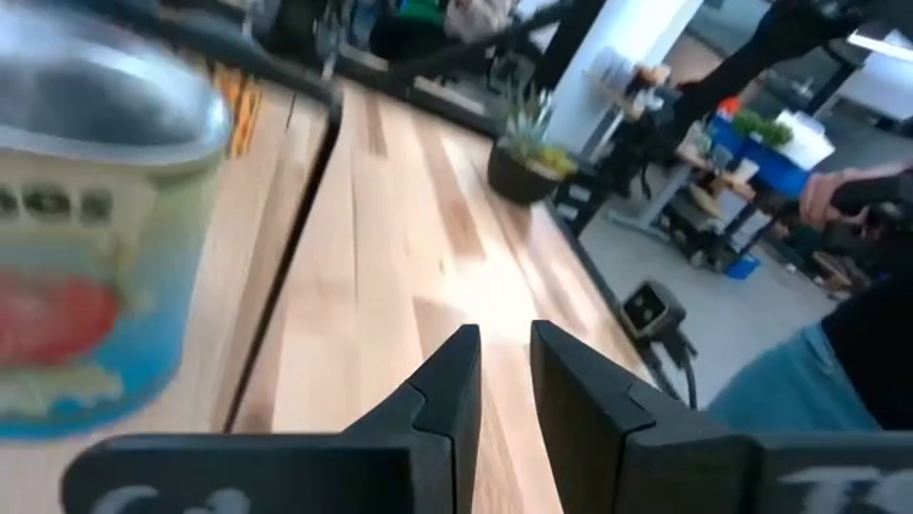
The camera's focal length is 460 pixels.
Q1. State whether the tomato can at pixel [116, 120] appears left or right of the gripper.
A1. Left

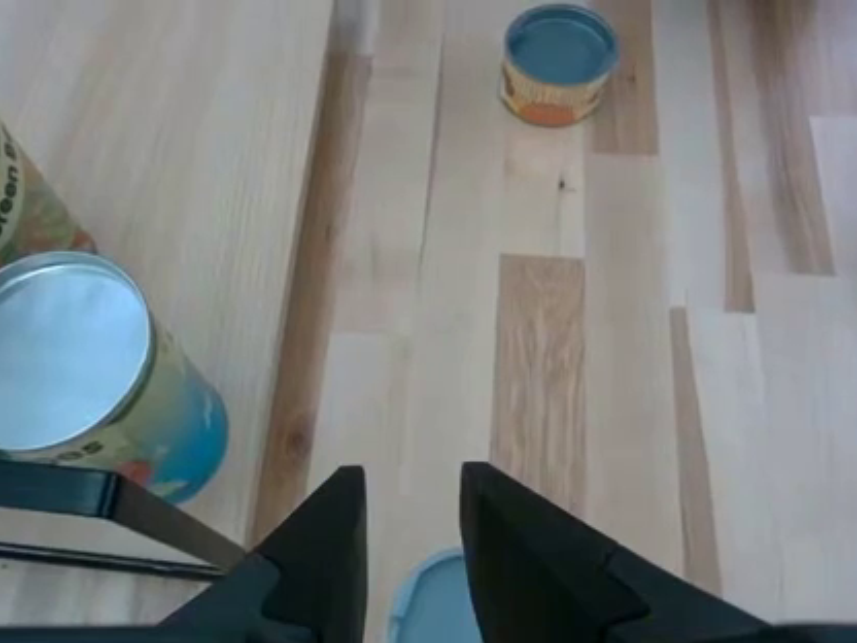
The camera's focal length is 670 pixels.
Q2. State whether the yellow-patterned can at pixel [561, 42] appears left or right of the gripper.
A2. Right

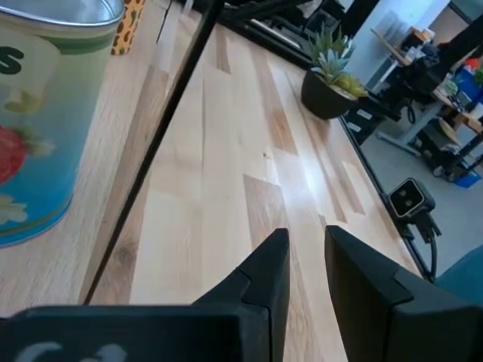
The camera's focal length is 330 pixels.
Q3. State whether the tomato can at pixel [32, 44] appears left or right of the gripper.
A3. Left

